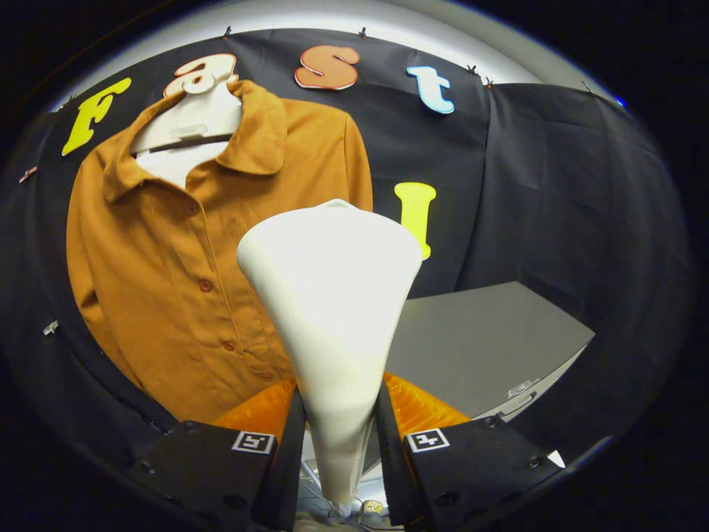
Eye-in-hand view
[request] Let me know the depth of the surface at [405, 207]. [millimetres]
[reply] 777mm.
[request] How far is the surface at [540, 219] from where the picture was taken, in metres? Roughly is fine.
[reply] That's 0.74m.
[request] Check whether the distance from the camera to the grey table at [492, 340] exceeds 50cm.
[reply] No
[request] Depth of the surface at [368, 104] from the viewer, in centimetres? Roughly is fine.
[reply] Roughly 58cm from the viewpoint.
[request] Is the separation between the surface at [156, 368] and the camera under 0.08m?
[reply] No
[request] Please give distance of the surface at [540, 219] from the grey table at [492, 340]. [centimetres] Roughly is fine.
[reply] They're about 74cm apart.
